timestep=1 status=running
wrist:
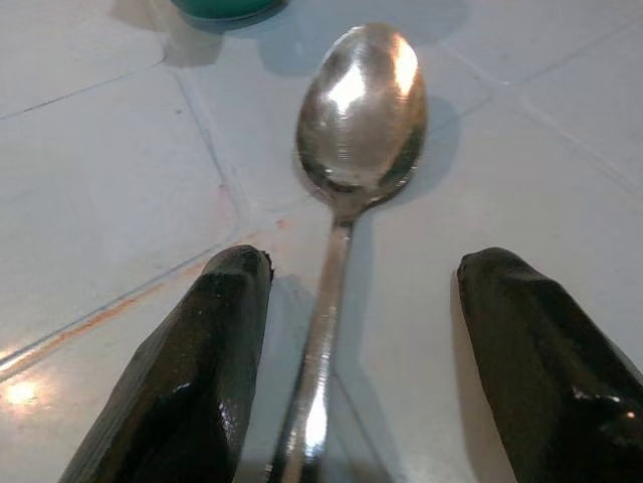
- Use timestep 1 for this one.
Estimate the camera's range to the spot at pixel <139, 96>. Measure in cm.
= 16.0
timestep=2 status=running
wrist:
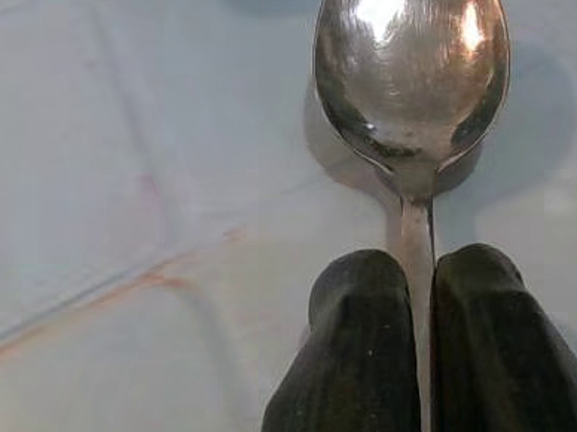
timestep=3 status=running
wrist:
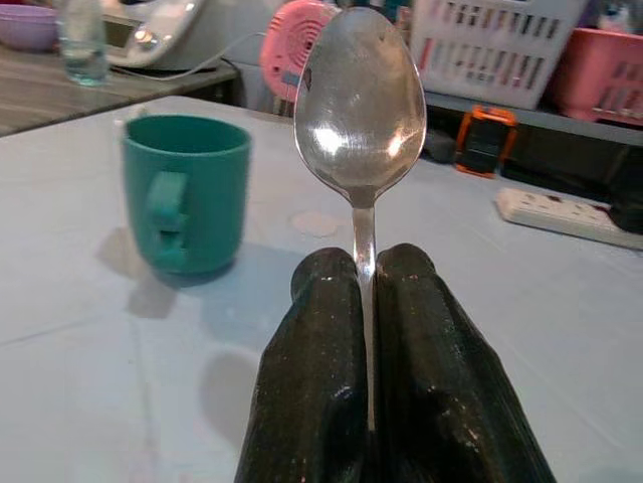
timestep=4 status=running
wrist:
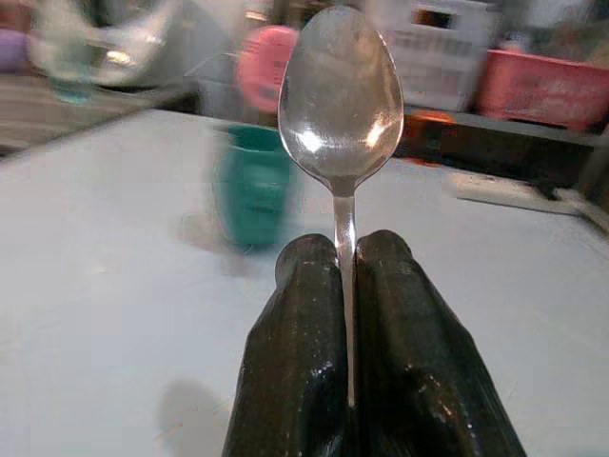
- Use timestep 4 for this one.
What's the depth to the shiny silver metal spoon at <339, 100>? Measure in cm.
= 12.4
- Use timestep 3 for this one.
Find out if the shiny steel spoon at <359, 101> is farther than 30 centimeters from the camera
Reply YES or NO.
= NO
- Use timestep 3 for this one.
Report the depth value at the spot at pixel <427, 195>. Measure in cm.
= 49.0
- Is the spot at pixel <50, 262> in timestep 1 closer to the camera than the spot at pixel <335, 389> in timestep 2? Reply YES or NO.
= NO
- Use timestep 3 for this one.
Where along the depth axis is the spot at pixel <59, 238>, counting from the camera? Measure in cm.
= 29.6
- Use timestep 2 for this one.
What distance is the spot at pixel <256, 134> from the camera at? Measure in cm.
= 13.4
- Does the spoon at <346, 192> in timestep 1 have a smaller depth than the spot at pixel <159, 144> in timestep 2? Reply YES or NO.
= YES
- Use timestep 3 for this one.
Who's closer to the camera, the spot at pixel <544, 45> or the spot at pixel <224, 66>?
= spot at pixel <544, 45>
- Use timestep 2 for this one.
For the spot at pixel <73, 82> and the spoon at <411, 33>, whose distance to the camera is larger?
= spot at pixel <73, 82>
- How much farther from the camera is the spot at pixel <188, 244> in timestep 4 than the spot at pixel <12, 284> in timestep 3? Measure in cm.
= 8.5
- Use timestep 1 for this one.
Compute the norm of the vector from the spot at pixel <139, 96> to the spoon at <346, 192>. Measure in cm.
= 9.9
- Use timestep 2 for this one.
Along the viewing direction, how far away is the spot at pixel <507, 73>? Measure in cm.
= 12.4
